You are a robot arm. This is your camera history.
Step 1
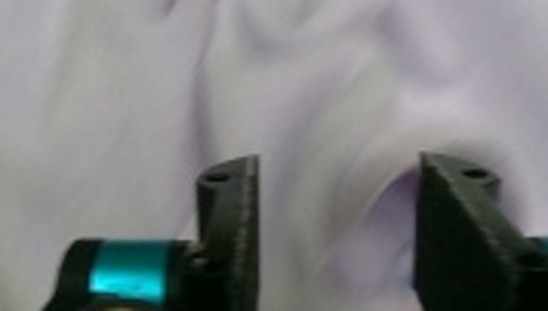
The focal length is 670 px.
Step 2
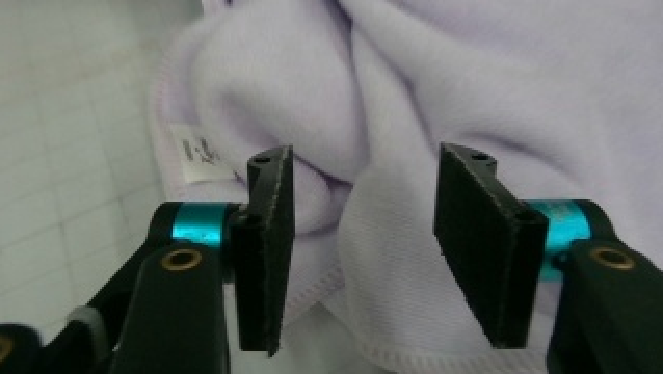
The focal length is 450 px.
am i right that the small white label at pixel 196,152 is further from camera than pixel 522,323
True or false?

true

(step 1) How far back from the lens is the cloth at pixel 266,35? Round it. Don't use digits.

twenty-two centimetres

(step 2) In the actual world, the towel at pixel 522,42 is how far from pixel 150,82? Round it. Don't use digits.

seventeen centimetres

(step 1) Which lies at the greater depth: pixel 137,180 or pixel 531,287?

pixel 137,180

